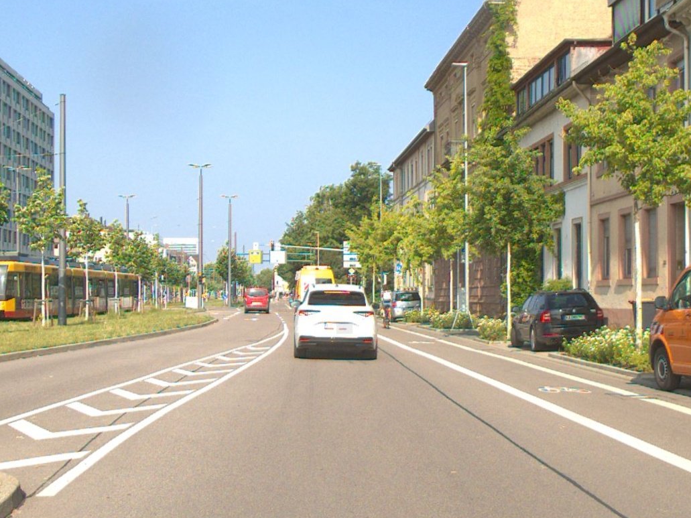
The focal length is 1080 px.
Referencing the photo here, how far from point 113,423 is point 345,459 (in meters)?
3.70

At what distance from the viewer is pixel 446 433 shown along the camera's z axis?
1223cm

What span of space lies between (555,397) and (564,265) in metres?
25.3

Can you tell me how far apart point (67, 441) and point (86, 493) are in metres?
2.78

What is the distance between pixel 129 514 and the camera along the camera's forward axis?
745 cm

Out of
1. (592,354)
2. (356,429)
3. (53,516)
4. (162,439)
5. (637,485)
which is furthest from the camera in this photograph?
(592,354)

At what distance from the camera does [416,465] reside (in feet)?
32.5

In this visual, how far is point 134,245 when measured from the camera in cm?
7264

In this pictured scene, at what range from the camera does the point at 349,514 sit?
24.6 ft

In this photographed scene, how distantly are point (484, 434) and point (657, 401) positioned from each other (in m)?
5.50

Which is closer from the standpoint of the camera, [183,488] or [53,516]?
[53,516]

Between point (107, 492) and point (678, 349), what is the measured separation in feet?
35.6

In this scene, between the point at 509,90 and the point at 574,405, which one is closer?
the point at 574,405

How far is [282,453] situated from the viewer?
34.6ft

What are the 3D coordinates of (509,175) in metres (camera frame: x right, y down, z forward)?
(5.03, -2.44, 33.38)

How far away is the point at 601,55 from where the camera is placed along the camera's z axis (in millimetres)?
41149

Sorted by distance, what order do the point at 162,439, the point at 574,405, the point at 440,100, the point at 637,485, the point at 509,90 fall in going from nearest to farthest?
the point at 637,485 < the point at 162,439 < the point at 574,405 < the point at 509,90 < the point at 440,100

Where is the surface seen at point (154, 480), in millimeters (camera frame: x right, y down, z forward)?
(-1583, 1753, 8894)

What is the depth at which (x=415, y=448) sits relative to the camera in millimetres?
10996

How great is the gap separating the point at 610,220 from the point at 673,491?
2797 cm

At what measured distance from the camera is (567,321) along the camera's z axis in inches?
1049

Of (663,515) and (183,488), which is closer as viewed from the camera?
(663,515)

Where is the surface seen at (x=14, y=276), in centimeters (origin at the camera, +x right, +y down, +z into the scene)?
(-1674, 83, 5430)
